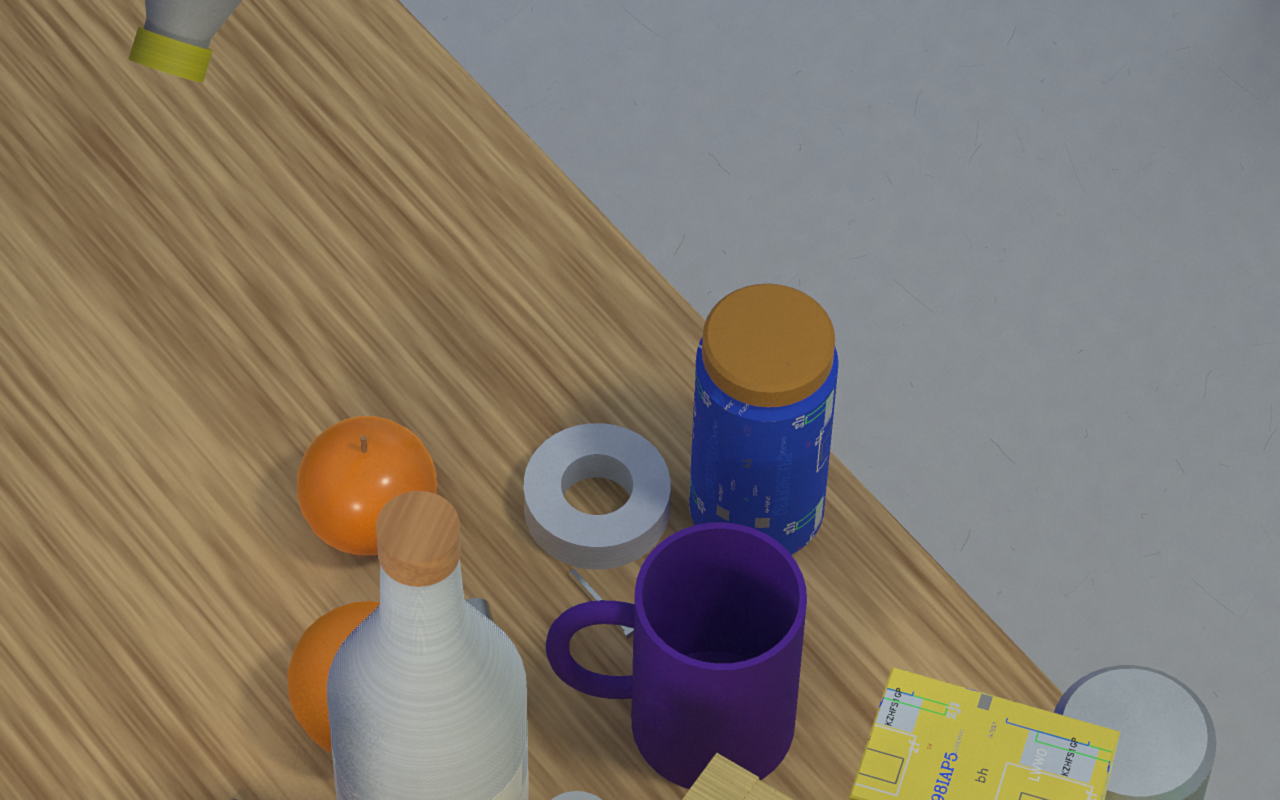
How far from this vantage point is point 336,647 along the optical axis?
1725 mm

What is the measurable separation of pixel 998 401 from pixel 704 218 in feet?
0.799

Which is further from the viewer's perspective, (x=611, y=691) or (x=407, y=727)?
(x=611, y=691)

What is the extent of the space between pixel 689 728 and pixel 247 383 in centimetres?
29.0

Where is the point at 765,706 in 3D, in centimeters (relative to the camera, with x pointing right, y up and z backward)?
(5.2, -12.7, -170.9)

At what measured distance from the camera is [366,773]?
156.4 centimetres

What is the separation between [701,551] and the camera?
67.84 inches

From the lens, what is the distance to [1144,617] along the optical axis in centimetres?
264.6

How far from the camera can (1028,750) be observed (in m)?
1.567

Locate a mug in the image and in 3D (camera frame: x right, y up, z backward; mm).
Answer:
[709,619], at (30, -94, -1771)

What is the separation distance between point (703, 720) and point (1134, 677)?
181mm

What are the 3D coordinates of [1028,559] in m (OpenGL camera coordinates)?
(0.251, -0.103, -2.669)

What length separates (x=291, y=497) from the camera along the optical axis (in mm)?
1838

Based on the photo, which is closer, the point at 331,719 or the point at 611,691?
the point at 331,719

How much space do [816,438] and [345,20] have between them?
0.379 meters

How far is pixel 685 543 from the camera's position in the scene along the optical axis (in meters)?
1.713

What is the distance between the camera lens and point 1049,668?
2.624m

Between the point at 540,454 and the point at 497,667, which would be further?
the point at 540,454
